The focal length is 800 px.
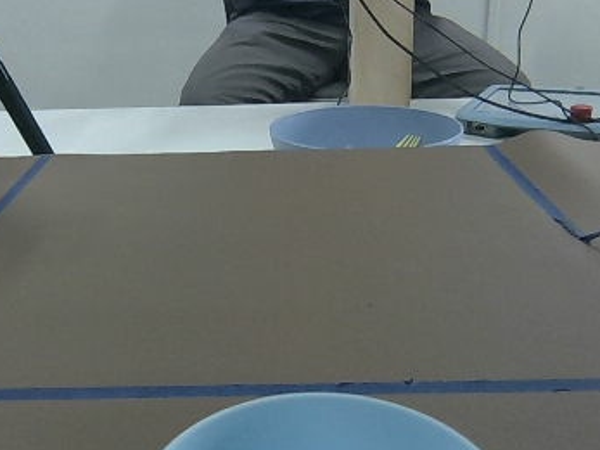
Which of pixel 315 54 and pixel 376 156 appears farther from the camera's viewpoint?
pixel 315 54

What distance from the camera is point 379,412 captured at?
193mm

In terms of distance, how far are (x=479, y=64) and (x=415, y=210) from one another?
3.343 feet

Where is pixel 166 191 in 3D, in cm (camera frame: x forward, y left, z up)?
(62.7, 10.4, 2.6)

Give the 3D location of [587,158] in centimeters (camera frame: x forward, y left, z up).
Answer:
(70.0, -24.3, 5.6)

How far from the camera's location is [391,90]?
1.315 meters

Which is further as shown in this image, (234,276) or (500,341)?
(234,276)

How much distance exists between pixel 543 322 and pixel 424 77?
1.216 m

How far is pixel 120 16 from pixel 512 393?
2372mm

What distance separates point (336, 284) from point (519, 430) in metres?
0.157

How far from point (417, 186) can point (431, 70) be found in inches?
39.10

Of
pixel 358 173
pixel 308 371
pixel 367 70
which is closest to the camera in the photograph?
pixel 308 371

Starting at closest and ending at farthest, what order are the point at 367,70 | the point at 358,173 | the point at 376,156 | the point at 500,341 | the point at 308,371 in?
the point at 308,371
the point at 500,341
the point at 358,173
the point at 376,156
the point at 367,70

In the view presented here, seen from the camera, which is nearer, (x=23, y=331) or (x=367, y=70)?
(x=23, y=331)

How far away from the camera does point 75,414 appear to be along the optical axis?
34.2cm

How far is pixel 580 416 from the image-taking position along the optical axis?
13.46 inches

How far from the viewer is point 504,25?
2592 mm

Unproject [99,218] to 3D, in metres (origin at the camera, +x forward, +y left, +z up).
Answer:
(0.569, 0.144, 0.004)

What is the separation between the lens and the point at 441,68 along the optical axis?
61.72 inches

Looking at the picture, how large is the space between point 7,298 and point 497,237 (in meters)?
0.307

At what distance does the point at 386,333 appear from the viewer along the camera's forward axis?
0.410 metres

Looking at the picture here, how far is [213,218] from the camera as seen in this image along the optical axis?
0.567 meters

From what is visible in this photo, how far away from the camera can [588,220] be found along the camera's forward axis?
56.1 centimetres
